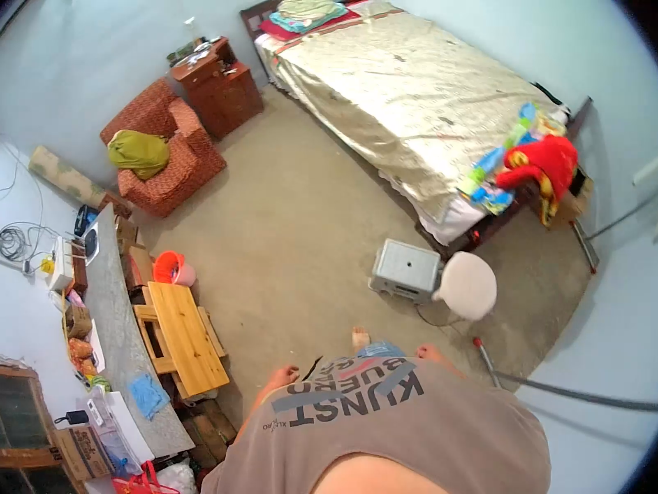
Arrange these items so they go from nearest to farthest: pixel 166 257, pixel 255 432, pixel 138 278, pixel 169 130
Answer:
pixel 255 432, pixel 138 278, pixel 166 257, pixel 169 130

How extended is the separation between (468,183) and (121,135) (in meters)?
2.311

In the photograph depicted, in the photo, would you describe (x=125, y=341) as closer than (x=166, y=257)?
Yes

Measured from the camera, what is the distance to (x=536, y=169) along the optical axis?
22.86 inches

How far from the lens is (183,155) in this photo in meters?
1.615

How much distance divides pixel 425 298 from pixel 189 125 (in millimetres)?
1916

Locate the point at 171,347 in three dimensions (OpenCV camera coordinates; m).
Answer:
(-0.805, 0.517, 1.051)

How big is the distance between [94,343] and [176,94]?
1908 millimetres

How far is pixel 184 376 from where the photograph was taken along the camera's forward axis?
0.987m

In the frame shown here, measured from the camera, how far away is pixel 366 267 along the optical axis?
1.525 metres

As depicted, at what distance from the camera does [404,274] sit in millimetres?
1215

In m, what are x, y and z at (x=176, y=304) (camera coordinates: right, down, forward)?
(-0.896, 0.338, 1.276)

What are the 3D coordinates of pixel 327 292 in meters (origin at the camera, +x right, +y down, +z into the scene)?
(-0.007, 0.268, 1.493)

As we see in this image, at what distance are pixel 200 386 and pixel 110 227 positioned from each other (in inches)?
43.38

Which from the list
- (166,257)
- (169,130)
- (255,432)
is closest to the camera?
(255,432)

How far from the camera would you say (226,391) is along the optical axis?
51.45 inches

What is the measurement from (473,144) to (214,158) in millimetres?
1764

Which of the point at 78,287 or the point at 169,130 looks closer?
the point at 78,287

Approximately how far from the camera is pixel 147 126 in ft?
5.161

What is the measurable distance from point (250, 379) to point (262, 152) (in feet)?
5.486

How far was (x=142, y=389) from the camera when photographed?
80.3cm

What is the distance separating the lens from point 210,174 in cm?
181.8
